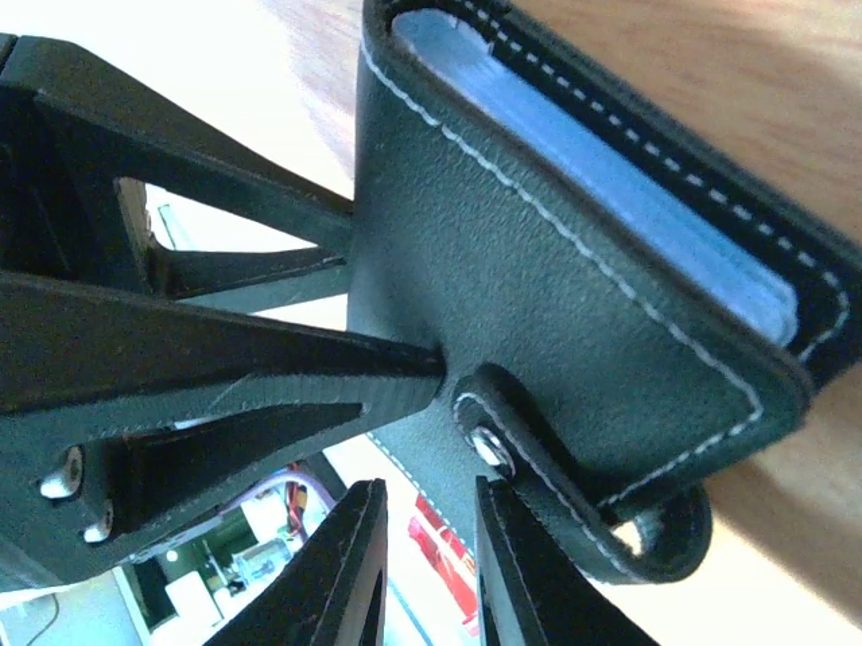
(1) What's the lateral misalignment of the card holder at pixel [489, 256] relative to the jaws?
Solution: From here, 0.8 centimeters to the right.
(2) Along the gripper frame's vertical axis, how far is the card holder at pixel [489, 256] from where the gripper points?
Solution: That's 4.9 centimeters up, gripper frame.
